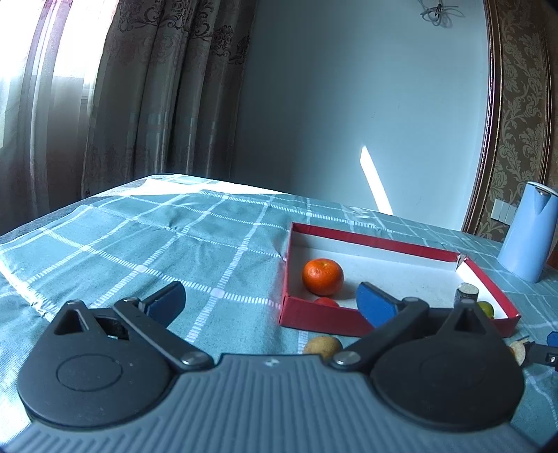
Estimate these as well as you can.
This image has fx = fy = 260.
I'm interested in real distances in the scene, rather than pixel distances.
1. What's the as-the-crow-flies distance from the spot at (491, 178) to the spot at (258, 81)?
122.2cm.
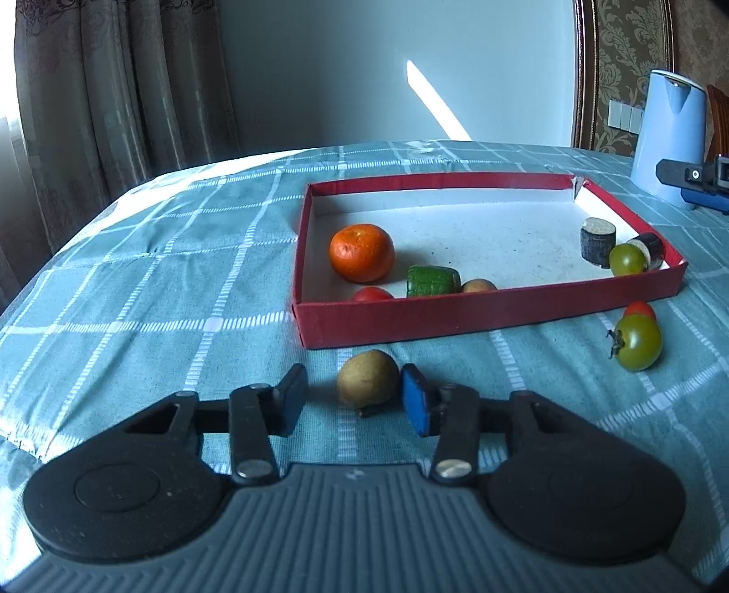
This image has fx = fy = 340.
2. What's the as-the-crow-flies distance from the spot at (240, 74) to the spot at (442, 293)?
125.3cm.
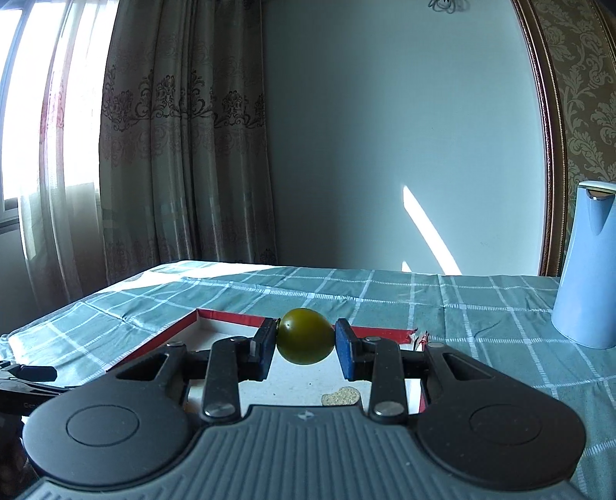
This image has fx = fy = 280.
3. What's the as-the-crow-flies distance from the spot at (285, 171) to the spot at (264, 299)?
95.7cm.
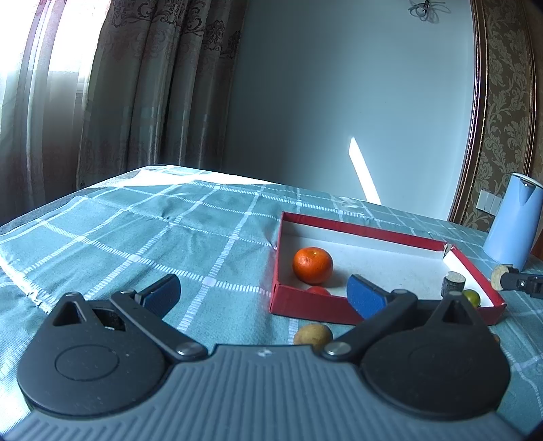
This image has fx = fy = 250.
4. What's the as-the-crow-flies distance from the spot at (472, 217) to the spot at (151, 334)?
126.8cm.
